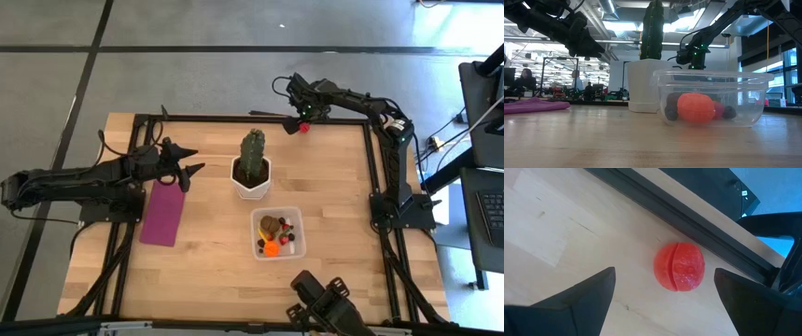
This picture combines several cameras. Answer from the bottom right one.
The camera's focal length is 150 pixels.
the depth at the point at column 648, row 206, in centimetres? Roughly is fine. ~13 centimetres
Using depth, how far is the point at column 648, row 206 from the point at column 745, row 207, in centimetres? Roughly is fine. ~48 centimetres
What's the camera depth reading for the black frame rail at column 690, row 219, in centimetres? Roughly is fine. ~13 centimetres
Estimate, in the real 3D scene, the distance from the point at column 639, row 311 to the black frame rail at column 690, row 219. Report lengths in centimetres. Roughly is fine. ~10 centimetres
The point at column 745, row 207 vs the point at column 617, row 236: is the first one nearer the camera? no
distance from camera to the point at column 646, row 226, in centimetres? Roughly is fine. ~14 centimetres
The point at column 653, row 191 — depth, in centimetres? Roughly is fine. ~12 centimetres
